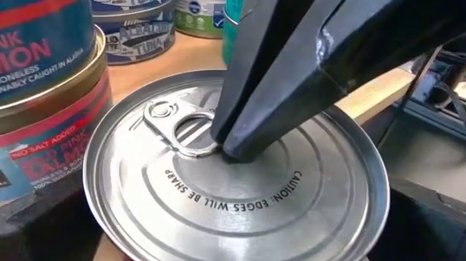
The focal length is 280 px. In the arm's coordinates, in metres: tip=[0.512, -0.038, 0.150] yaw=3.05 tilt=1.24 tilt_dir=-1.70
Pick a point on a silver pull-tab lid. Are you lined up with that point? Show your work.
Silver pull-tab lid: at (233, 187)
Going straight down, the gripper lands at: (225, 168)
Gap right in the image ≈ -0.001 m
Gap up in the image ≈ -0.021 m
Image right, in the arm's axes = (cos(yaw), sin(yaw)) = (cos(3.05), sin(3.05)) = (-0.996, 0.091)
Image up, in the arm's axes = (-sin(yaw), cos(yaw)) = (-0.091, -0.996)
Move = gap right · image right + gap up · image up = -0.001 · (-0.996, 0.091) + (-0.021) · (-0.091, -0.996) = (0.003, 0.021) m
Goal = tip + move = (0.512, -0.038) + (0.003, 0.021) = (0.515, -0.017) m
Distance to move = √(0.003² + 0.021²) = 0.021 m
Lined up (within 0.02 m)? 0.021 ≥ 0.02, so no
